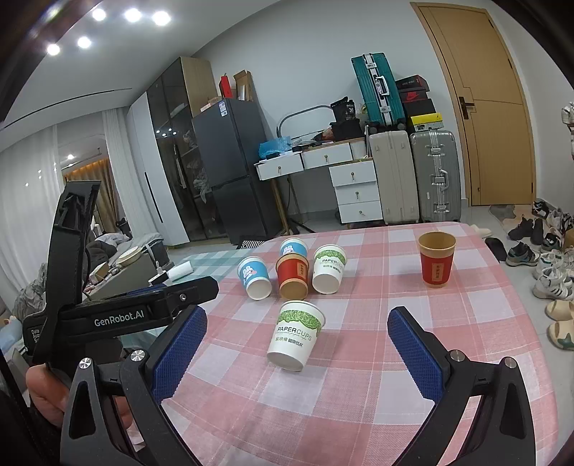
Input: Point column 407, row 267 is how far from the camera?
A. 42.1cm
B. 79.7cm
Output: A
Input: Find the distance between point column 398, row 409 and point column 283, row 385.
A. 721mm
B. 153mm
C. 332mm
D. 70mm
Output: B
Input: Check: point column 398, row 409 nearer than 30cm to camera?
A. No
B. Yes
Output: B
